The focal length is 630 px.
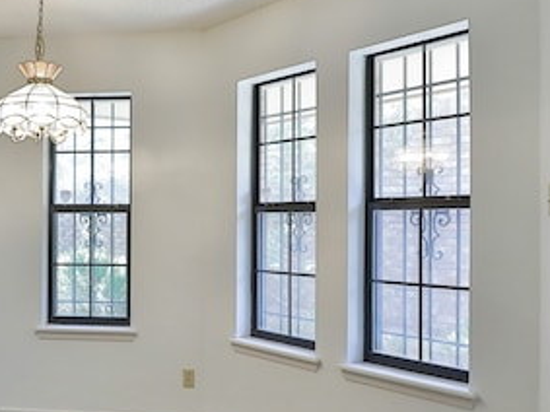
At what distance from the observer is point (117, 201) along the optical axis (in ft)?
13.8

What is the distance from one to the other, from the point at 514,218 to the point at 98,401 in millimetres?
2764

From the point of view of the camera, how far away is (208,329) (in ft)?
13.3

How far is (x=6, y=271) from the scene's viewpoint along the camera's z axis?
4.04 meters

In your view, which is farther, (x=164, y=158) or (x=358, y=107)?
(x=164, y=158)

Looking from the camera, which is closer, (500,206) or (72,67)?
(500,206)

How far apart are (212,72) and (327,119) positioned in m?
1.00

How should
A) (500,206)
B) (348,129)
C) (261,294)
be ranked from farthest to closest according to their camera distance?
(261,294) → (348,129) → (500,206)

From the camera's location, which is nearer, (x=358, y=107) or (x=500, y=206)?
(x=500, y=206)

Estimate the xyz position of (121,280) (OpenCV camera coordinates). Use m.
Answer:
(-1.06, 0.51, 4.20)

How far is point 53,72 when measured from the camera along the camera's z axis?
2.69m

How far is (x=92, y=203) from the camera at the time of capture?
13.8 ft

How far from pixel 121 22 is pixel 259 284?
1.88 meters

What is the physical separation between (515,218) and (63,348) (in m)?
2.83

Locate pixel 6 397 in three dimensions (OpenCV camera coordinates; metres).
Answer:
(-1.83, 1.31, 4.01)

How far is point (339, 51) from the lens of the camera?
3438 mm

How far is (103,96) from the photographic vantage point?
4.19 metres

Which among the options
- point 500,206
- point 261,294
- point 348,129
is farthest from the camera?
point 261,294

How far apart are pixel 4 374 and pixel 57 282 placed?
719 mm

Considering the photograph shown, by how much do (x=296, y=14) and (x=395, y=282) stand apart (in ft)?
5.14

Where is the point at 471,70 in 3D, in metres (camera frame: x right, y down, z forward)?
(0.81, -0.57, 2.97)

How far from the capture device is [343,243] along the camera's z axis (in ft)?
11.0

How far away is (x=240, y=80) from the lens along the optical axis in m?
3.96
